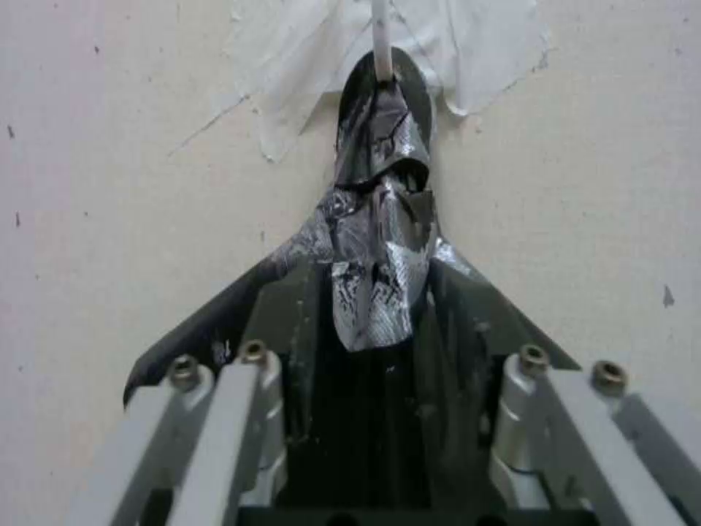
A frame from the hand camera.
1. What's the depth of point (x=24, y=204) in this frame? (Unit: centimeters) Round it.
22 cm
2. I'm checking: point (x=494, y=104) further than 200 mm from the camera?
no
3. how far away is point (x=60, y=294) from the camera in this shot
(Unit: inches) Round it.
9 in
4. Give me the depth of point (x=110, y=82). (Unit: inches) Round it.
8 in
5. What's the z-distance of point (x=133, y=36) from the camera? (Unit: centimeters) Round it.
20 cm
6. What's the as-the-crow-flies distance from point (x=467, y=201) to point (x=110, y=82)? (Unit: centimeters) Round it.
21 cm
